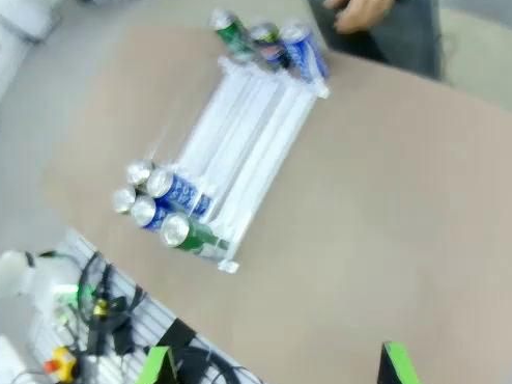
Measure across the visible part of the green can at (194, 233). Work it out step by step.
Actual size ≈ 4.6 cm
Endpoints: (190, 252), (198, 222)
Size in the image = √((198 - 190)² + (252 - 222)²) = 31 px
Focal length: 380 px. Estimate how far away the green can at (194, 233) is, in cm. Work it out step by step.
Distance = focal length · actual size / size in the image = 380 · 4.6 / 31 = 56.4 cm
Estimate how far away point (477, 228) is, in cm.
52.6
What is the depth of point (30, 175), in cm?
247.8
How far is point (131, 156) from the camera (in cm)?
80.6
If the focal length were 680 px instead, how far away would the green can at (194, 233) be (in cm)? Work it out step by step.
Distance = focal length · actual size / size in the image = 680 · 4.6 / 31 = 100.9 cm
